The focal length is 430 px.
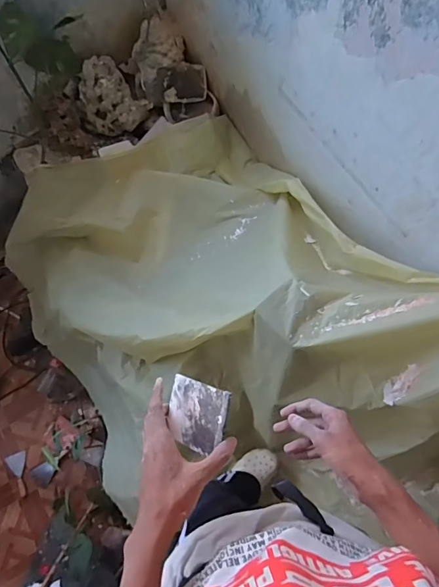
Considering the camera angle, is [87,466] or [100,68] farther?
[87,466]

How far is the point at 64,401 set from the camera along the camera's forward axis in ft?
6.38

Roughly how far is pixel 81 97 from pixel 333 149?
43.14 inches

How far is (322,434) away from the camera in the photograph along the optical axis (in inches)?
19.74

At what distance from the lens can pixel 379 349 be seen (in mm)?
1001

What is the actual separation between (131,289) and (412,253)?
90.5cm

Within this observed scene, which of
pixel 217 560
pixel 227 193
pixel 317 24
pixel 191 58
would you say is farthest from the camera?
pixel 191 58

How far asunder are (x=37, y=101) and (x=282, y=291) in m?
1.35

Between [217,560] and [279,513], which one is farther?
[279,513]

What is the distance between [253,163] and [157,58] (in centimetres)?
56.9

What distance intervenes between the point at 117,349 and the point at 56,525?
2.965 ft

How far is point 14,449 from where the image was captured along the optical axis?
1963 millimetres

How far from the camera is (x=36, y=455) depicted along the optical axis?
1925mm

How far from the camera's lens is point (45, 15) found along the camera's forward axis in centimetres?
152.1

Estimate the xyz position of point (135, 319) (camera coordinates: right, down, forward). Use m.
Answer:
(-0.275, 0.085, 1.395)

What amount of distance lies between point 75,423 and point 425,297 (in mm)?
1551

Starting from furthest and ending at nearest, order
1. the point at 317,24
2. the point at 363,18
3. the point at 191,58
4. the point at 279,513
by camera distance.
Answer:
the point at 191,58, the point at 317,24, the point at 363,18, the point at 279,513

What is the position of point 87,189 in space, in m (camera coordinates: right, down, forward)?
(-0.534, -0.417, 1.723)

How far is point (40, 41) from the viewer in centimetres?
156.2

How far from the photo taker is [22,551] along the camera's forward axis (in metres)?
1.82

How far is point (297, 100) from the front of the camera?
126.7 cm

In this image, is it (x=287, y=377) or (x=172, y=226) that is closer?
(x=287, y=377)

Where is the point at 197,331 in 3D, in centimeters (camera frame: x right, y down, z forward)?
(-6.0, 10.3, 117.1)
